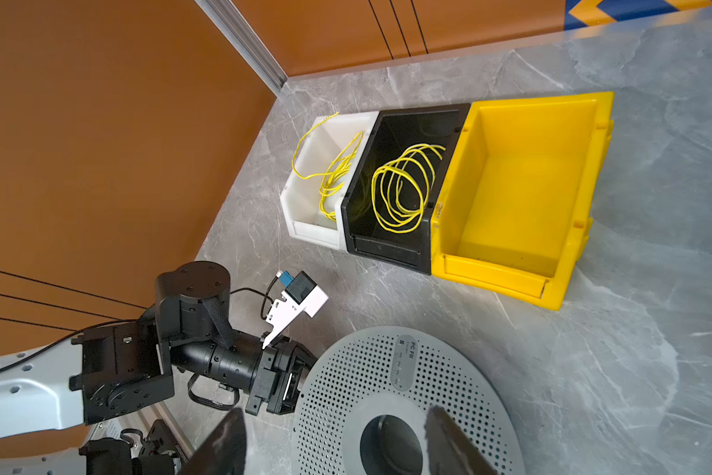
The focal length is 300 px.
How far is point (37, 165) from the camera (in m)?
0.51
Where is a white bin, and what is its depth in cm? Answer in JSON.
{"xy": [308, 226], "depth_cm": 45.3}
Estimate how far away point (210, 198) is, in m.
0.73
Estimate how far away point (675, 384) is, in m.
0.23
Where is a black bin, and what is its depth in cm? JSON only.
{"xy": [432, 125], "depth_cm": 37.4}
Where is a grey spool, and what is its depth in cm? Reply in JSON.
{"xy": [388, 372], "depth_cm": 27.7}
